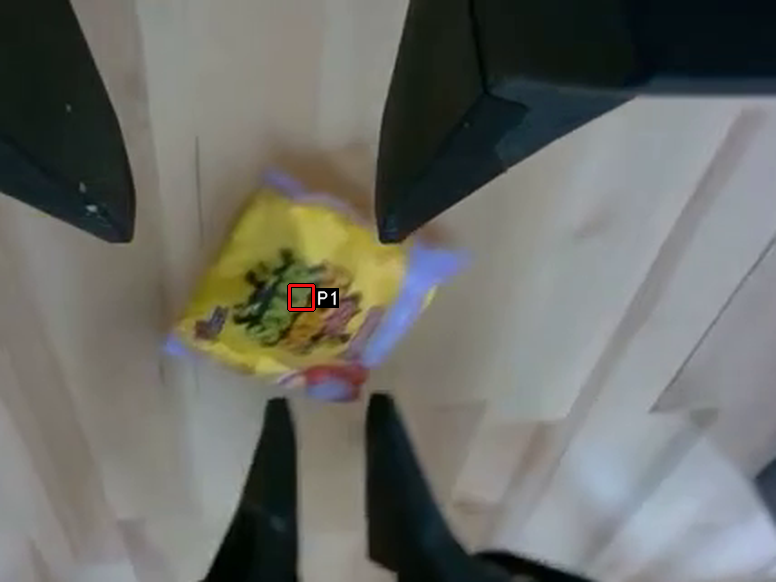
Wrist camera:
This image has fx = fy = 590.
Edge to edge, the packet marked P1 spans 3 inches.
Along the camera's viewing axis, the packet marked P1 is 7 inches out.
